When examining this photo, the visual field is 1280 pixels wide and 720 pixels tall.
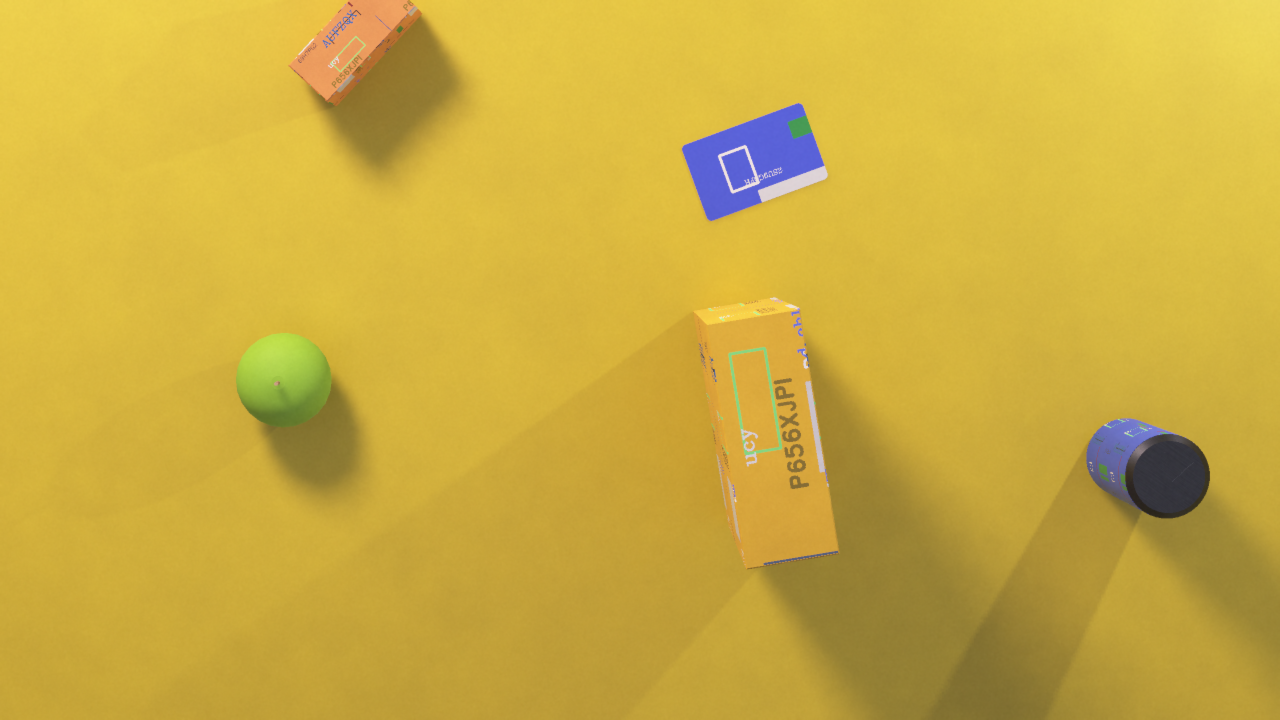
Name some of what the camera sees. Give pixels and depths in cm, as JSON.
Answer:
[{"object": "box", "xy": [766, 432], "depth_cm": 144.4}]

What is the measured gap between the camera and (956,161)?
1656 mm

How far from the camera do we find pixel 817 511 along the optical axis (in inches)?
56.95

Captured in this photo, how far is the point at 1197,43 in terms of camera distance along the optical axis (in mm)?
1654

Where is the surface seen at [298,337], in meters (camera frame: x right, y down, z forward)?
(-0.224, -0.015, 1.622)

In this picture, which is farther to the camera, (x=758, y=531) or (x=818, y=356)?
(x=818, y=356)

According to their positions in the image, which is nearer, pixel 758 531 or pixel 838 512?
pixel 758 531

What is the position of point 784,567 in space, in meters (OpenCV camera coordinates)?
(0.098, 0.140, 1.670)

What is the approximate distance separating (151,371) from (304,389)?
122mm

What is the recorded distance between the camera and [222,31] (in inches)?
64.77

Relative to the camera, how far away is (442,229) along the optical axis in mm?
1654

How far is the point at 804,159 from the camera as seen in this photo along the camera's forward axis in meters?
1.654

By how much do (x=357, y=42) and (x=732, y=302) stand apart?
30.3 cm

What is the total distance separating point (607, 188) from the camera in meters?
1.654

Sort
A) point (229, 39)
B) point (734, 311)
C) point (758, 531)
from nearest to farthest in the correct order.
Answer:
point (758, 531)
point (734, 311)
point (229, 39)

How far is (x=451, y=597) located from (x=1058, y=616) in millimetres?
411

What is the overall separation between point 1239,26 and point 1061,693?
1.524 ft

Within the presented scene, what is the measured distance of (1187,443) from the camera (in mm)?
1535
